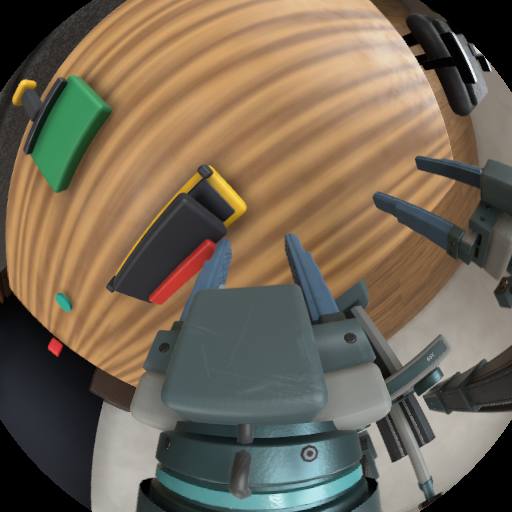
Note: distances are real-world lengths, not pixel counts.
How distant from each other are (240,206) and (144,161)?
4.53 inches

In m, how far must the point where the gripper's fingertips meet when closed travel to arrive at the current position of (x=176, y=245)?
0.073

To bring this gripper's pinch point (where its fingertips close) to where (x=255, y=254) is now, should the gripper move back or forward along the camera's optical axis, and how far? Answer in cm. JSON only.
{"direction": "forward", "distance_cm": 5.0}

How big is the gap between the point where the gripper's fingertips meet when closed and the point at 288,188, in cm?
7.2

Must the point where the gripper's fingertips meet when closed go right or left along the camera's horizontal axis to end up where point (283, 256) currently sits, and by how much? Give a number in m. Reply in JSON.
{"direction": "right", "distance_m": 0.033}

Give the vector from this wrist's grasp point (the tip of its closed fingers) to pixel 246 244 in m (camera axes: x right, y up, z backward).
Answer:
(-0.013, 0.003, -0.042)

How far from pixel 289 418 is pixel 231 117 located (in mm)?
204

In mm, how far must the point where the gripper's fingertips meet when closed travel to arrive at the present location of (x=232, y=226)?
46

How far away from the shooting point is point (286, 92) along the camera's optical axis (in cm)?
13.2

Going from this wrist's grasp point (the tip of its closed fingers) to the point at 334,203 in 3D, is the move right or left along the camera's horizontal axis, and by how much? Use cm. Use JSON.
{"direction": "right", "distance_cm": 9.2}

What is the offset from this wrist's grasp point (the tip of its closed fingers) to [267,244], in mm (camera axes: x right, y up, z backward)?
(12, 3, -46)

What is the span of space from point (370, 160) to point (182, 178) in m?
0.221

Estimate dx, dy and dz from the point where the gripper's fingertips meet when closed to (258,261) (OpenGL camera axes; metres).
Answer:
(0.001, -0.017, -0.056)

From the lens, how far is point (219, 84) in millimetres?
121

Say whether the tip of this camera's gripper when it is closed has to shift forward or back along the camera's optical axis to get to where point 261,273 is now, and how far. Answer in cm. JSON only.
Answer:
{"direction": "forward", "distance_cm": 6.5}

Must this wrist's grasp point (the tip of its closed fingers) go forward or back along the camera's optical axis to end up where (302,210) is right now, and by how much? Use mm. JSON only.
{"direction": "forward", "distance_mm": 31}

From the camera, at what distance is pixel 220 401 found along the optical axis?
0.077 feet

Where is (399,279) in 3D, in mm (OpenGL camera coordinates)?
(1368, -224, -1360)

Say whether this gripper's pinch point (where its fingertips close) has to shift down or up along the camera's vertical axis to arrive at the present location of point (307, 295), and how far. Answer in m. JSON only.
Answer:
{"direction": "down", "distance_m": 0.031}

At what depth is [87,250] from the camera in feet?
0.589
